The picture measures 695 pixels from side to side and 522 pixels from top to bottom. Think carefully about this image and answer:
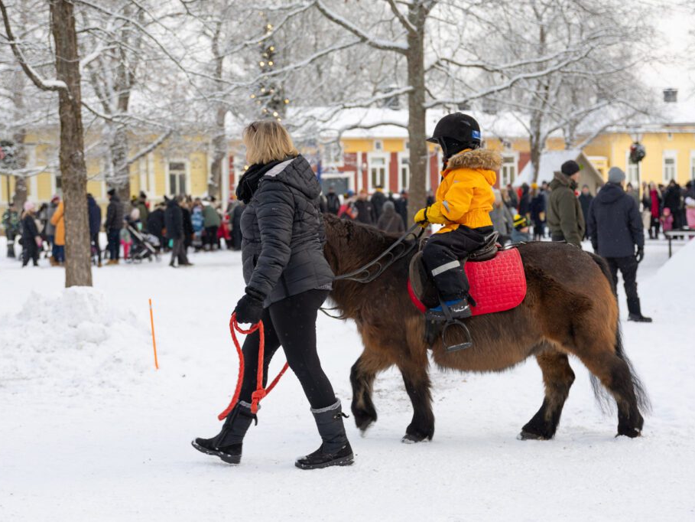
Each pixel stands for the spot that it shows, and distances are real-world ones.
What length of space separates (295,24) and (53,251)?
7.99 m

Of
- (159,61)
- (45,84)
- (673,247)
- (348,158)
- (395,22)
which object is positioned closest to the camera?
(45,84)

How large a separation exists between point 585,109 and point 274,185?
94.4 feet

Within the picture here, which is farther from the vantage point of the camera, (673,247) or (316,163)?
(316,163)

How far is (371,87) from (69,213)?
2269cm

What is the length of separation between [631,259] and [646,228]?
2408cm

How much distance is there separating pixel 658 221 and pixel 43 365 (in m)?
23.3

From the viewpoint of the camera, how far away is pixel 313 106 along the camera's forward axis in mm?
22895

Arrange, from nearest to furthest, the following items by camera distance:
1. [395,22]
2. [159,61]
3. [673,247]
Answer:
[159,61] < [395,22] < [673,247]

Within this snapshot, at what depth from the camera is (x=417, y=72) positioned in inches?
636

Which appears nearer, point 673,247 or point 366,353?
point 366,353

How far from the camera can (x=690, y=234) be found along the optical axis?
19.2 metres

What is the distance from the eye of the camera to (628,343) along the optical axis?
9.79 m

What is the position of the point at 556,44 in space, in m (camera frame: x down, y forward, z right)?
(-6.40, 27.08, 6.20)

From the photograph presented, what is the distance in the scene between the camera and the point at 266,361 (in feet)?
18.1

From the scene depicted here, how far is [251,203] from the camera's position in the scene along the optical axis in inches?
203

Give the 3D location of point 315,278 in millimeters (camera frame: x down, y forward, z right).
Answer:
(100, 5064, -179)

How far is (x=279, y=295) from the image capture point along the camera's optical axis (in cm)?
503

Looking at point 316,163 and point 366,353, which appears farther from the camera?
point 316,163

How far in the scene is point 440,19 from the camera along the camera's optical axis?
15.6m

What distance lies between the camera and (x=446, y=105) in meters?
17.3

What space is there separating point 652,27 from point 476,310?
13387mm

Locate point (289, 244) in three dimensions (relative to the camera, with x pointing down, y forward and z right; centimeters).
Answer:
(-9, 496, -32)
